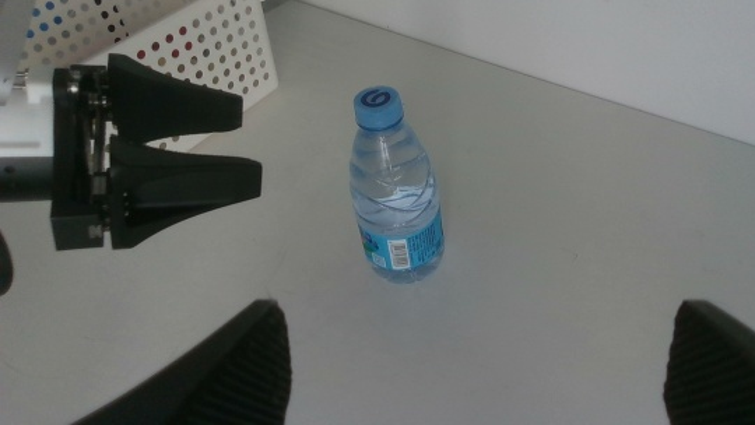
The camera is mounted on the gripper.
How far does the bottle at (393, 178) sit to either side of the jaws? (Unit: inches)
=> 1.7 inches left
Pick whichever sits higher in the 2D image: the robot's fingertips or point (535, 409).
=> the robot's fingertips
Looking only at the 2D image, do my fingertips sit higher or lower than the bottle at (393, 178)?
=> lower
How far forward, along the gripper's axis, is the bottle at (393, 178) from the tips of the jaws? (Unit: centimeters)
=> approximately 30.0 centimeters
